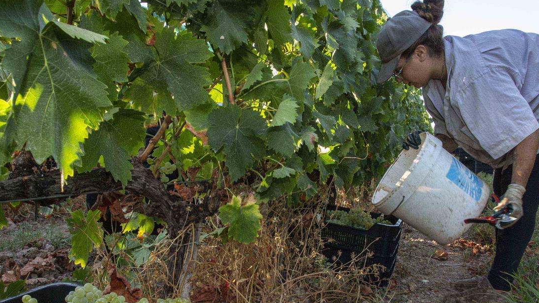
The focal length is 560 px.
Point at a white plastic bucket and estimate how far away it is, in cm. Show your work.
Pixel: (431, 191)
Edges: (385, 173), (481, 211)
Apparent size = sqrt((481 - 385)^2 + (211 - 173)^2) = 103 px
Real size ≈ 40.0 cm
Depth = focal length * real size / apparent size = 560 * 40.0 / 103 = 217.5 cm
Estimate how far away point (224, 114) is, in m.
1.32
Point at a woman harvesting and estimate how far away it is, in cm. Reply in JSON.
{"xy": [496, 113], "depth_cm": 206.3}
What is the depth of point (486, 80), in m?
2.08
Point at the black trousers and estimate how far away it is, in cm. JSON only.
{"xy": [531, 202], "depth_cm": 232.3}
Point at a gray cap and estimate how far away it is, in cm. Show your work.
Pixel: (398, 41)
Edges: (372, 80), (415, 13)
Apparent size = sqrt((415 - 372)^2 + (80 - 13)^2) = 80 px
Real size ≈ 31.8 cm
Depth = focal length * real size / apparent size = 560 * 31.8 / 80 = 222.6 cm
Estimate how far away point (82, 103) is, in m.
0.94
